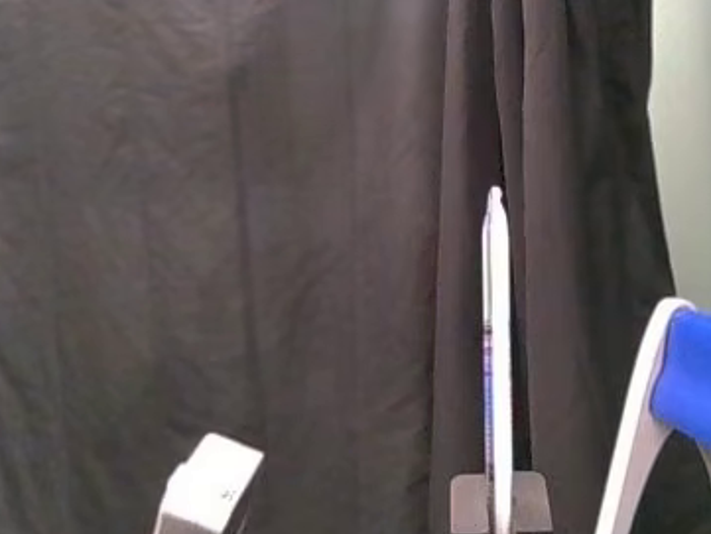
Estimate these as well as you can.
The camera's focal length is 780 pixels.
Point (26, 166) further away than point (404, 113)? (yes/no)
yes
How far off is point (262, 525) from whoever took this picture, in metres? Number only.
1.28
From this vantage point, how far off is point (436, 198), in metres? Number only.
1.10
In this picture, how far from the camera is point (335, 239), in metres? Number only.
1.22
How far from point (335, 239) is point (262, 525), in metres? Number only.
0.47
